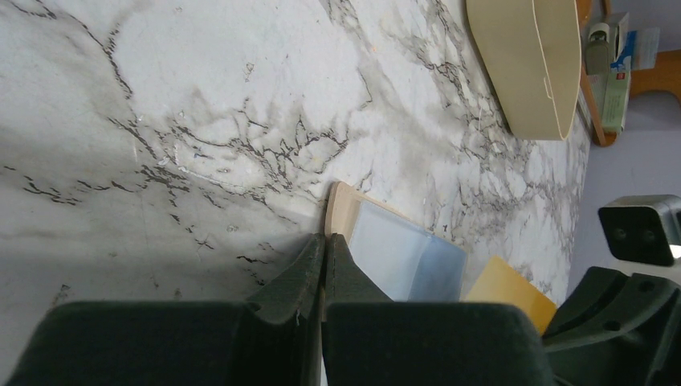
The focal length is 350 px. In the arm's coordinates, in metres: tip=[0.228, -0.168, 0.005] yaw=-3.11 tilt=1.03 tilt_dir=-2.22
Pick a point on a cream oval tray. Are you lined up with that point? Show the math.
Cream oval tray: pixel (526, 30)
Going straight down, the gripper lands at: (318, 239)
Offset right in the image ≈ 0.143 m
Offset up in the image ≈ 0.113 m
Image right, in the arm's axes = (cos(yaw), sin(yaw)) = (cos(-3.11), sin(-3.11)) = (-1.000, -0.032)
Image up, in the arm's axes = (-sin(yaw), cos(yaw)) = (0.032, -1.000)
Move = offset right × image right + offset up × image up = 0.143 × (-1.000, -0.032) + 0.113 × (0.032, -1.000) = (-0.139, -0.118) m
New position = tip + move = (0.228, -0.168) + (-0.139, -0.118) = (0.089, -0.286) m
Distance to move = √((-0.139)² + (-0.118)²) = 0.182 m
Lined up (within 0.02 m)? 0.182 ≥ 0.02, so no
